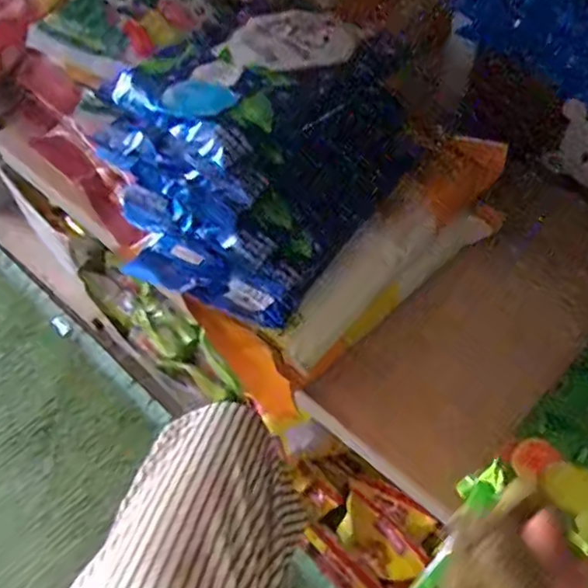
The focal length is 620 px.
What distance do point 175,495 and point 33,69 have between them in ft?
1.50

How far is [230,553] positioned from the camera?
0.49 meters

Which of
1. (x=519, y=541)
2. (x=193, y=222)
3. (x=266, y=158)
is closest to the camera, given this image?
(x=519, y=541)

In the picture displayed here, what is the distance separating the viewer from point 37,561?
958 mm

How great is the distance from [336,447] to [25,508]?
1.914 ft

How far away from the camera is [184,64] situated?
403mm

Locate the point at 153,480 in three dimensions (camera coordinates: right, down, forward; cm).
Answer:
(-12.6, 16.7, 54.8)

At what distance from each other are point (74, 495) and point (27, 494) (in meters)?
0.08

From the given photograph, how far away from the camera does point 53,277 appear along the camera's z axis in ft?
4.05

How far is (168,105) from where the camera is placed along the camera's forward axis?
0.38 metres

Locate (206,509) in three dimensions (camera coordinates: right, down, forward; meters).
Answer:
(-0.074, 0.181, 0.516)

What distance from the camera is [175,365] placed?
2.859 feet

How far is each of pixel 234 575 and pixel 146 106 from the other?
354 millimetres

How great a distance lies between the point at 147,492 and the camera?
0.54 m

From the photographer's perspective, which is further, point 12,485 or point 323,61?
point 12,485

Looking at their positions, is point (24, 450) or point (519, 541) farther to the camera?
point (24, 450)

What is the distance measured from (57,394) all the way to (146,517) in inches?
27.67

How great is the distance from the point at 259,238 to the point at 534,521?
0.768ft

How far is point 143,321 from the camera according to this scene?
3.054ft

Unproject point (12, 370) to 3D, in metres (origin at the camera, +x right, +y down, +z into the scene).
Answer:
(-0.544, 0.147, 1.185)

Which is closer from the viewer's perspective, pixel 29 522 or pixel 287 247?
pixel 287 247

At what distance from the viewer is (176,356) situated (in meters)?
0.87

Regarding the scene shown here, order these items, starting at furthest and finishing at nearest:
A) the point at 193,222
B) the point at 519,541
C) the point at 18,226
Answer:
the point at 18,226
the point at 193,222
the point at 519,541
